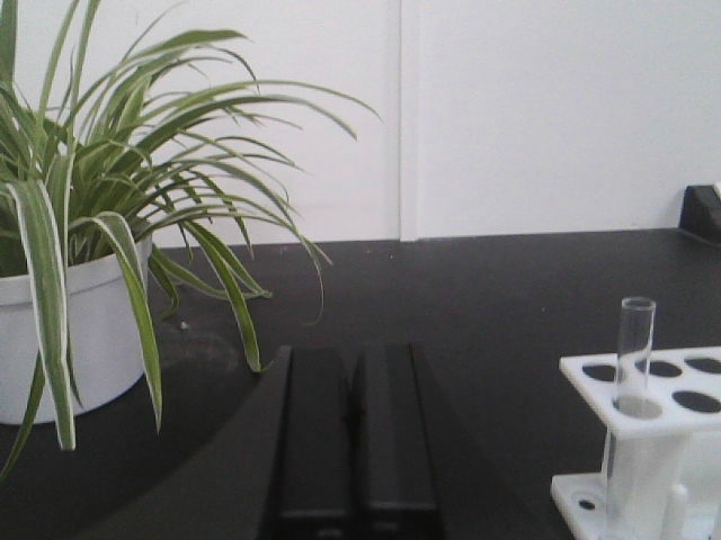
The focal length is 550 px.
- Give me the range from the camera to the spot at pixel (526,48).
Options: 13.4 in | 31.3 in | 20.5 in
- 31.3 in
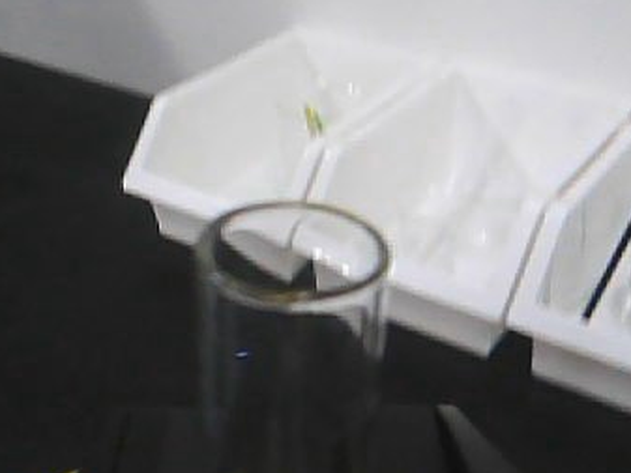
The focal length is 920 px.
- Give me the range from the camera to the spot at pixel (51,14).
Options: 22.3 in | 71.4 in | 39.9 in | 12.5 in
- 39.9 in
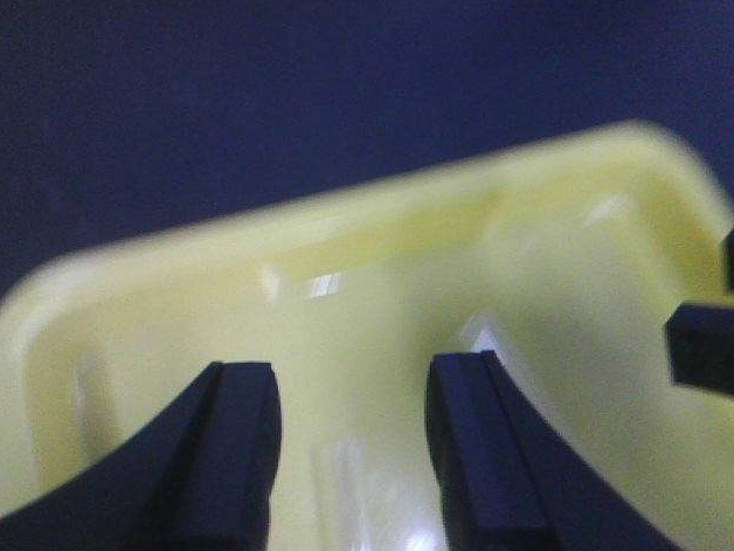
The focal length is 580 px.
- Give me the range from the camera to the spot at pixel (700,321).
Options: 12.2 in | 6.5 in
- 6.5 in
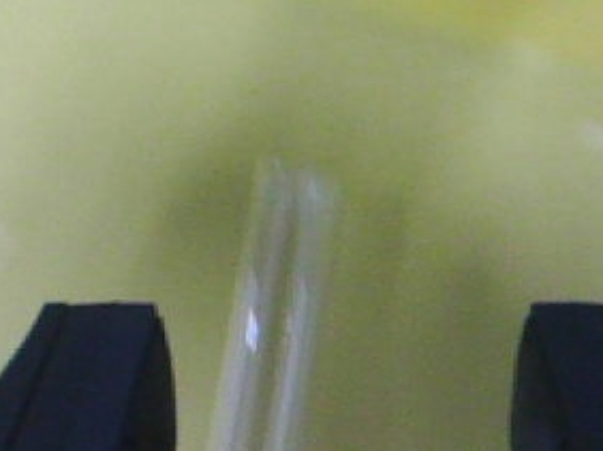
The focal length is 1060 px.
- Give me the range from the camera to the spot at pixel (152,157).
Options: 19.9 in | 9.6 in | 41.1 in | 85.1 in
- 9.6 in
